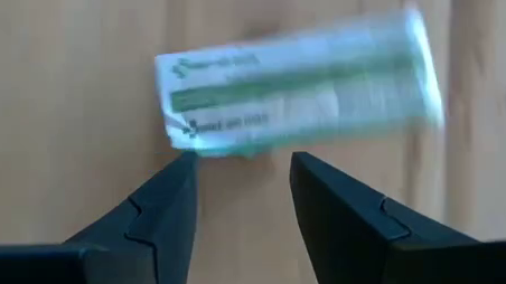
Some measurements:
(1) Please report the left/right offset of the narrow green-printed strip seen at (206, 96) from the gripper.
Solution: From here, 1.3 centimeters to the left.
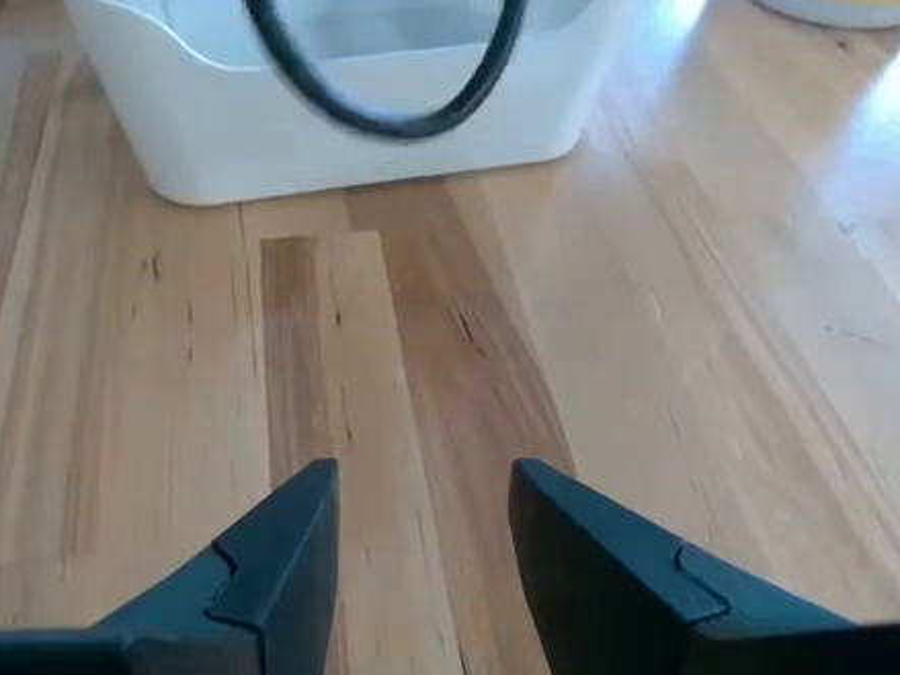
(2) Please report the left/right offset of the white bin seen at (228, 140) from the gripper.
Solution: From here, 6.1 centimeters to the left.
